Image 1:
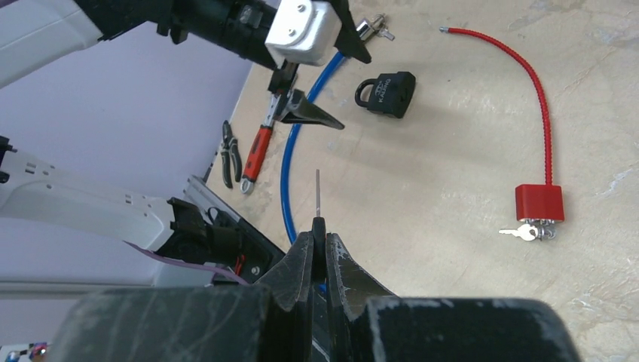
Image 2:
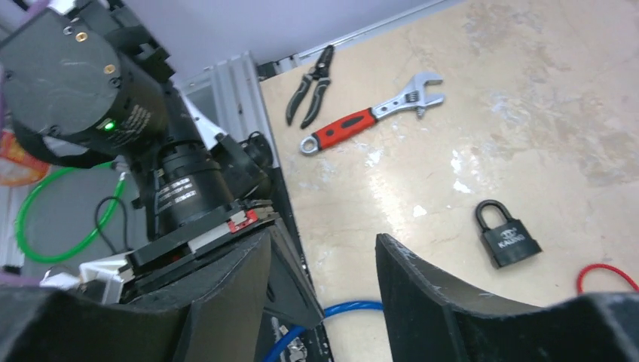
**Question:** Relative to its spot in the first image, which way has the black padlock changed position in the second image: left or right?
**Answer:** right

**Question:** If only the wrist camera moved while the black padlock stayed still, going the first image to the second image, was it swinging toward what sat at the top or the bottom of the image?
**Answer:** the top

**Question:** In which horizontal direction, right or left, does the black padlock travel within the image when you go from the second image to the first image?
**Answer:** left

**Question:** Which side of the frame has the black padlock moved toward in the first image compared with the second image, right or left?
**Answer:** left

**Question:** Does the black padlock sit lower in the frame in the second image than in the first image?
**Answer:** yes

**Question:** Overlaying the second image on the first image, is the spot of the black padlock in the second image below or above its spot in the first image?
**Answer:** below

